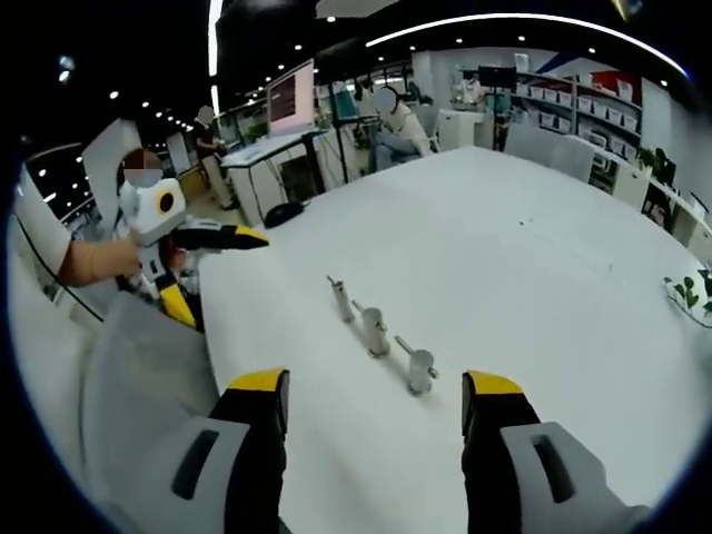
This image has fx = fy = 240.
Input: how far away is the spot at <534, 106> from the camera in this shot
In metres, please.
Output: It's 2.904 m away.
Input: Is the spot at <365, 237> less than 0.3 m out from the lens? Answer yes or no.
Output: no
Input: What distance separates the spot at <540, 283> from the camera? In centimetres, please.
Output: Looks like 28.7 cm.
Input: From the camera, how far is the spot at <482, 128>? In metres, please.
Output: I'd say 2.922 m.
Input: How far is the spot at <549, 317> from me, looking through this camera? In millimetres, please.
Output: About 241 mm.
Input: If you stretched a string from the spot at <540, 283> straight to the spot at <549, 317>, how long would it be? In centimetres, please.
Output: 6.6 cm or so.
